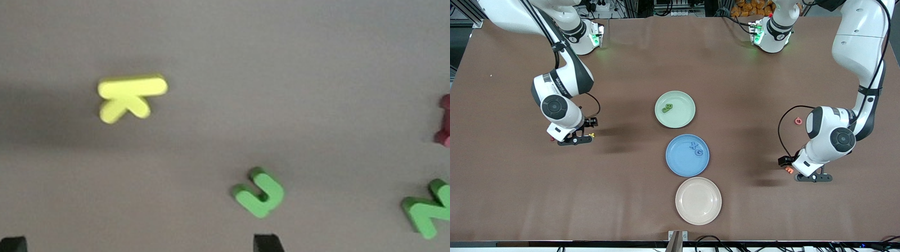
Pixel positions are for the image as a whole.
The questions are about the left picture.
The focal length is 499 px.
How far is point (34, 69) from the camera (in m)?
0.25
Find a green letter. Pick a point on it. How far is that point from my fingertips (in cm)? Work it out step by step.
Where the fingertips would meet: pixel (140, 251), depth ≈ 16.4 cm
Green letter: pixel (256, 193), depth ≈ 29.0 cm
Forward = object depth - fingertip depth = 29.0 - 16.4 = 12.6 cm
Right of the fingertips ≈ 5.9 cm
Down from the fingertips ≈ 1.2 cm
Distance = sqrt(forward^2 + right^2 + down^2) = sqrt(12.6^2 + 5.9^2 + 1.2^2) = 14.0 cm
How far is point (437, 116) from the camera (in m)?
0.29
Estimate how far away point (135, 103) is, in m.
0.25
